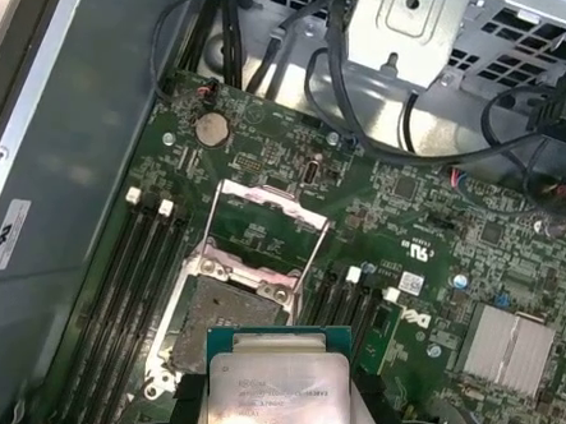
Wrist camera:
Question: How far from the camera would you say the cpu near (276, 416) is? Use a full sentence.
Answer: Looking through the camera, the cpu near (276, 416) is about 15.3 centimeters away.

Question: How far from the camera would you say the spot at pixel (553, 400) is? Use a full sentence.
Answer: Looking through the camera, the spot at pixel (553, 400) is about 31.1 centimeters away.

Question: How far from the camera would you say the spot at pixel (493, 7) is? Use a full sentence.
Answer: Looking through the camera, the spot at pixel (493, 7) is about 24.7 centimeters away.

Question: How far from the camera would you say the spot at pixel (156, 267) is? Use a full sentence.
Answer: Looking through the camera, the spot at pixel (156, 267) is about 30.2 centimeters away.

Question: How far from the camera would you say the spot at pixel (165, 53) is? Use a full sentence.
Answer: Looking through the camera, the spot at pixel (165, 53) is about 29.9 centimeters away.

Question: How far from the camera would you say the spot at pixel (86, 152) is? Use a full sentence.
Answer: Looking through the camera, the spot at pixel (86, 152) is about 23.7 centimeters away.

